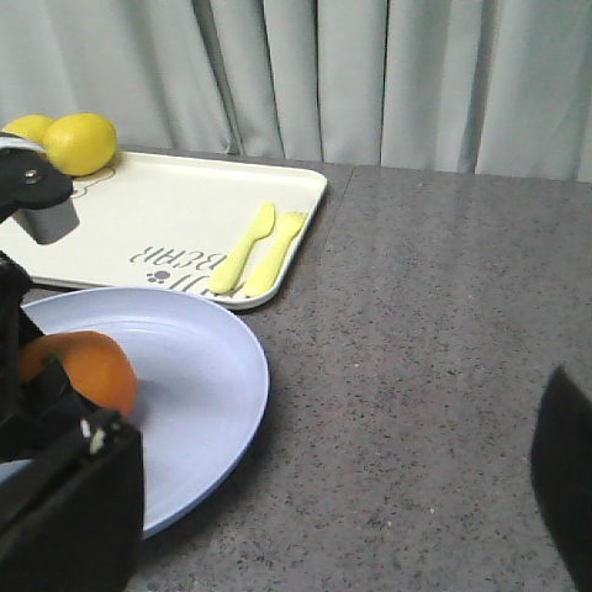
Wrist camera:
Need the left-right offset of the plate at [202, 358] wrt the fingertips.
Around 8.8 cm to the left.

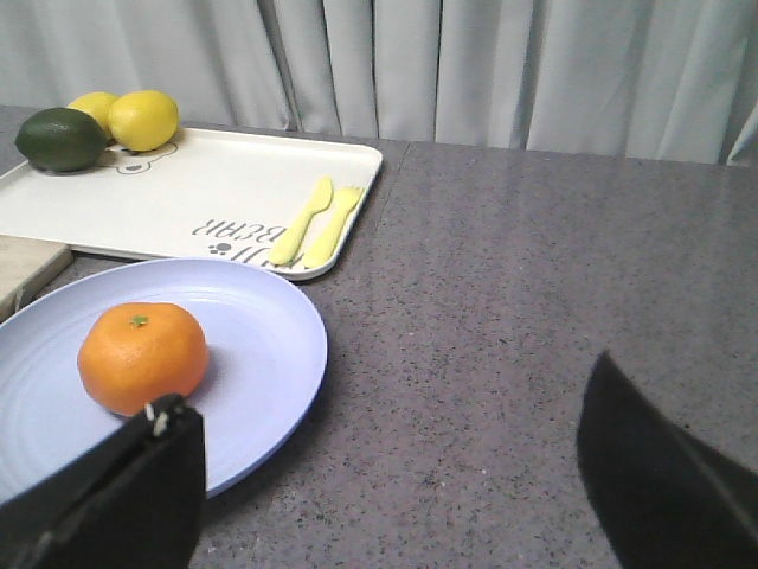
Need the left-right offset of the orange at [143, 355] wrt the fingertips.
Around 13.7 cm to the left.

